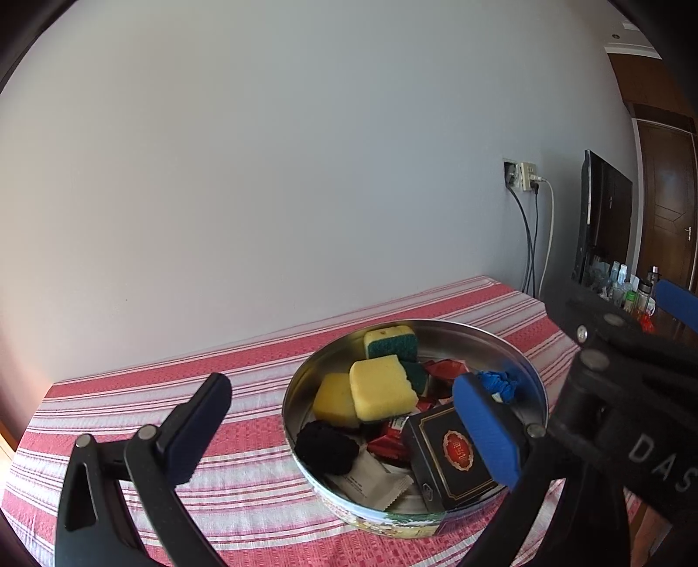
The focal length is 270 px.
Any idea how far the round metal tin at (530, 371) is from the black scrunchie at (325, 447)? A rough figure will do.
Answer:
22 cm.
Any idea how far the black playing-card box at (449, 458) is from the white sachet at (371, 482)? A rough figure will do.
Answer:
7 cm.
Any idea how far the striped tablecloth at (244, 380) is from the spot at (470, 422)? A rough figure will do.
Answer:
35 cm.
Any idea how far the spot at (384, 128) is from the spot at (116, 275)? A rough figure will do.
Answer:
56 cm.
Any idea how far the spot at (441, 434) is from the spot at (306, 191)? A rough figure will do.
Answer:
40 cm.
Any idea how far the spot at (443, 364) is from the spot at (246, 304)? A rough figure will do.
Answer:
34 cm.
